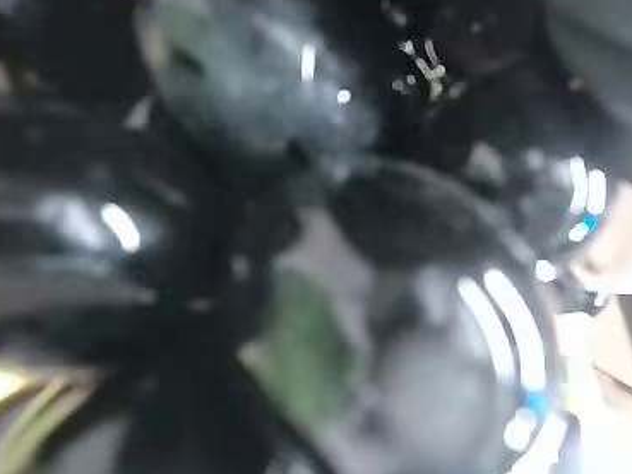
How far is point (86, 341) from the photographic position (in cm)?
6.3

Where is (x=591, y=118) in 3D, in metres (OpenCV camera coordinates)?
(0.036, -0.016, 0.066)

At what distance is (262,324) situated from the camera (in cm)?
5.9

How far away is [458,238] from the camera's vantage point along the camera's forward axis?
0.055 meters

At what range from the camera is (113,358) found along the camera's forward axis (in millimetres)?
65

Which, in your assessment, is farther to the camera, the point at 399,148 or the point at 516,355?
the point at 399,148

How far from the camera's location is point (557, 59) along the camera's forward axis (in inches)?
2.51

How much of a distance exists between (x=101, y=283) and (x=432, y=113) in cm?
4.5

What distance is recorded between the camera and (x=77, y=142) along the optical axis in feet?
0.201

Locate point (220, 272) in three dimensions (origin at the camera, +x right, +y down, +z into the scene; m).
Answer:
(-0.011, 0.004, 0.065)

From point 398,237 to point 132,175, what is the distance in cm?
2.9

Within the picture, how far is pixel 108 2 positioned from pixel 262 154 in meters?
0.033

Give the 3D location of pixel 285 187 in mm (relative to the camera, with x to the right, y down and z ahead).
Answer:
(-3, -6, 62)

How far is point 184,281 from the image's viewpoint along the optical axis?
6.4cm

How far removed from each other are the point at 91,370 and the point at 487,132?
0.179ft

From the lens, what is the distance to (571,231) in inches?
2.74

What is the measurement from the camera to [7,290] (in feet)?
0.194
